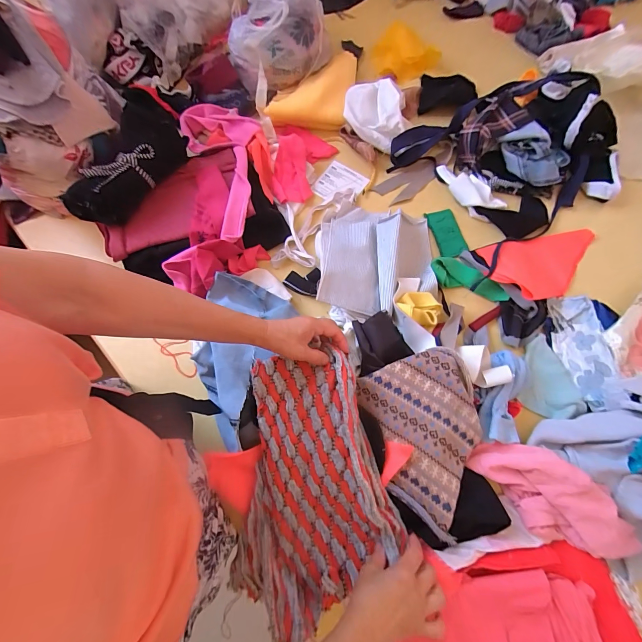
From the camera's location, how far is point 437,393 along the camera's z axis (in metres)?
0.46

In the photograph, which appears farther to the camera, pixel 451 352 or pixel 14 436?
pixel 451 352

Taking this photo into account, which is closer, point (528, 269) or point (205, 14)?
point (528, 269)

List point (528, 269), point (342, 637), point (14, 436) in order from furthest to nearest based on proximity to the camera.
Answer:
point (528, 269) > point (342, 637) > point (14, 436)

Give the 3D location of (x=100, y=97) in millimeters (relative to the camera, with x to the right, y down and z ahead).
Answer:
(-392, -398, 569)

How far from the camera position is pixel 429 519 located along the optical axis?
427 mm

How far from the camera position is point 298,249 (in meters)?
0.62

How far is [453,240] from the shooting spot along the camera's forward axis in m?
0.61

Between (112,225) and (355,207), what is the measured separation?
1.459ft

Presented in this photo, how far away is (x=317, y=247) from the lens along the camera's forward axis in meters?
0.58

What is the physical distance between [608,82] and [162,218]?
85.0cm

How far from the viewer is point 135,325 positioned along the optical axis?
345 millimetres

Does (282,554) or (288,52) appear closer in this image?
(282,554)

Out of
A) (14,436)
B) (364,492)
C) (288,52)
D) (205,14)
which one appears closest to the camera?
(14,436)

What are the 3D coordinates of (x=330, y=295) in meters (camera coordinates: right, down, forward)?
(0.016, -0.042, 0.532)

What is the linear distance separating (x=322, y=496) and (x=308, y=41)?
0.92 metres

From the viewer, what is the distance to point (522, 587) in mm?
413

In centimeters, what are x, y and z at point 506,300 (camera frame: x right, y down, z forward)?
(32.0, -3.5, 55.1)

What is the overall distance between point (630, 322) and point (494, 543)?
399mm

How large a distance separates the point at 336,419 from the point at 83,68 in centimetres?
69.9

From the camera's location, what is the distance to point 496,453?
463 mm

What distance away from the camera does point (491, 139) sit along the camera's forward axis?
59.6cm

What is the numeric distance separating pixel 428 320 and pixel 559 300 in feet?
0.78
